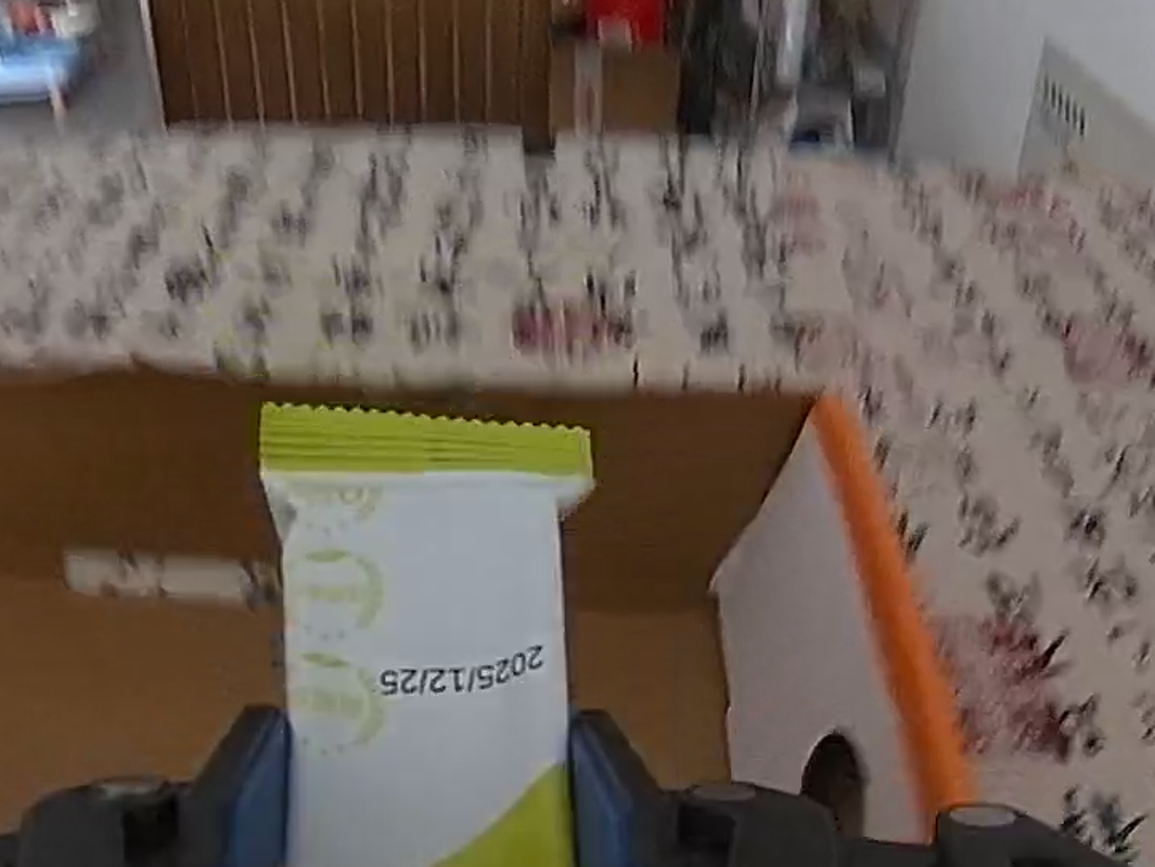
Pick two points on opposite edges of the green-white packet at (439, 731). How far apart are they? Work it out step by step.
Actual span ≈ 3.1 cm
Endpoints: (294, 733), (567, 731)
Span in the image = √((567 − 294)² + (733 − 731)²) = 273 px
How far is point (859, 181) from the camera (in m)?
0.512
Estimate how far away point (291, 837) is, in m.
0.123
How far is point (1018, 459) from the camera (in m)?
0.351
